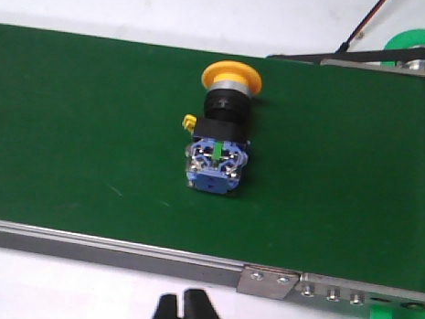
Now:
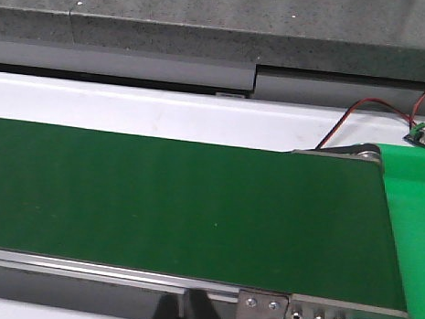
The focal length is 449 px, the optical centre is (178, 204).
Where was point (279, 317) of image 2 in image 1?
[287, 286]
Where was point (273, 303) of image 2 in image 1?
[282, 279]
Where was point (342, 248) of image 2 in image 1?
[370, 208]
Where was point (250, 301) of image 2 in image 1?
[256, 275]
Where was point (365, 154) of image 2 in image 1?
[415, 63]
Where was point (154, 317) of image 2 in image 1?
on the gripper
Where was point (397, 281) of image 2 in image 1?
out of view
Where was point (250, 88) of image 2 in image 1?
out of view
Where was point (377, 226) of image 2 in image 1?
[418, 176]
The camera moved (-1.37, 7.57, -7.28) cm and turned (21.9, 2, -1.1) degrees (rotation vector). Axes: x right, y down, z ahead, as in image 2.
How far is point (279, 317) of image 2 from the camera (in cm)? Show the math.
Same point in image 1: (287, 286)
Lens distortion: small
Without the rotation = (287, 286) rotated by (-21.9, -2, 1.1) degrees = (283, 488)
Parallax in y = 488 - 317 = 171 px
Pixels from centre = 488 - 204 = 284 px
Depth = (focal length * move down - pixels from centre * move ahead) / parallax = (449 * 7.57 - 284 * (-7.28)) / 171 = (3398.93 - (-2067.52)) / 171 = 5466.45 / 171 = 32.0 cm
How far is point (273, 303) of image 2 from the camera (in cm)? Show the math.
Same point in image 1: (282, 279)
Lens distortion: small
Without the rotation = (282, 279) rotated by (-21.9, -2, 1.1) degrees = (277, 479)
Parallax in y = 479 - 303 = 176 px
Pixels from centre = 479 - 204 = 275 px
Depth = (focal length * move down - pixels from centre * move ahead) / parallax = (449 * 7.57 - 275 * (-7.28)) / 176 = (3398.93 - (-2002)) / 176 = 5400.93 / 176 = 30.7 cm
